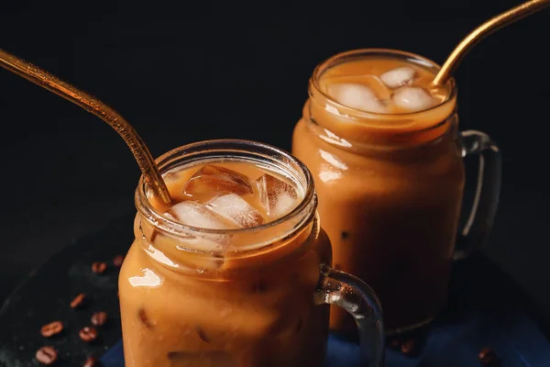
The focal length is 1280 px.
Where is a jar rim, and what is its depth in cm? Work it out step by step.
Pixel: (228, 155)
Endpoints: (137, 190), (311, 175)
Apparent size = sqrt((311 - 137)**2 + (190 - 175)**2) = 175 px
Physical size ~ 7.1 cm
Depth = focal length * physical size / apparent size = 1280 * 7.1 / 175 = 51.9 cm
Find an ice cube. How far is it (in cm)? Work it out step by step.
Pixel: (217, 182)
Endpoints: (187, 182), (249, 183)
Apparent size = sqrt((249 - 187)**2 + (183 - 182)**2) = 62 px
Physical size ~ 2.5 cm
Depth = focal length * physical size / apparent size = 1280 * 2.5 / 62 = 51.6 cm
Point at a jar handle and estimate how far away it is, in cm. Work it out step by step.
Pixel: (481, 194)
Endpoints: (474, 252), (486, 134)
Apparent size = sqrt((486 - 474)**2 + (252 - 134)**2) = 119 px
Physical size ~ 6.0 cm
Depth = focal length * physical size / apparent size = 1280 * 6.0 / 119 = 64.5 cm
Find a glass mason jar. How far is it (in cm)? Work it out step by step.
Pixel: (397, 194)
Endpoints: (356, 51), (430, 318)
Apparent size = sqrt((430 - 356)**2 + (318 - 51)**2) = 277 px
Physical size ~ 12.1 cm
Depth = focal length * physical size / apparent size = 1280 * 12.1 / 277 = 55.9 cm
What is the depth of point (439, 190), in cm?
56.0
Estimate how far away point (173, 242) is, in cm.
47.7
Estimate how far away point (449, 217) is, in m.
0.574
